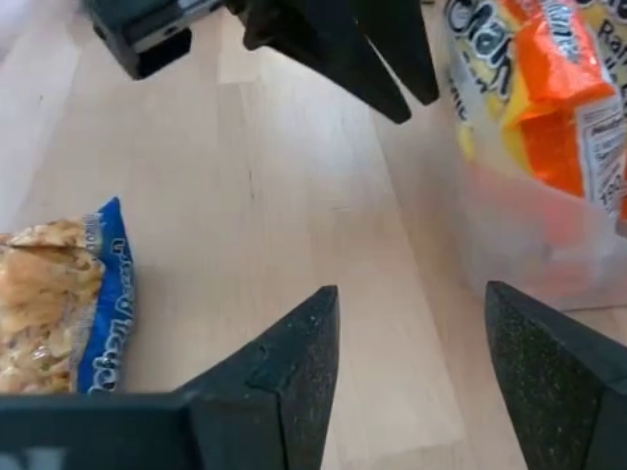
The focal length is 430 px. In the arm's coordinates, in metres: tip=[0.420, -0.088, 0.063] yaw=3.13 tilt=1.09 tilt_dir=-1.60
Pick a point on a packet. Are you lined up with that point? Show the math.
Packet: pixel (40, 298)
Going straight down, the gripper lands at: (388, 410)
Gap right in the picture ≈ -0.125 m
Gap up in the picture ≈ 0.027 m
Picture right, in the arm's axes = (cos(yaw), sin(yaw)) = (cos(3.13), sin(3.13)) = (-1.000, 0.012)
Picture up, in the arm's axes = (-sin(yaw), cos(yaw)) = (-0.012, -1.000)
Move = gap right · picture right + gap up · picture up = -0.125 · (-1.000, 0.012) + 0.027 · (-0.012, -1.000) = (0.125, -0.029) m
Goal = tip + move = (0.420, -0.088) + (0.125, -0.029) = (0.545, -0.117) m
Length of the move = √(0.125² + (-0.029)²) = 0.128 m
Lined up (within 0.02 m)? 0.128 ≥ 0.02, so no
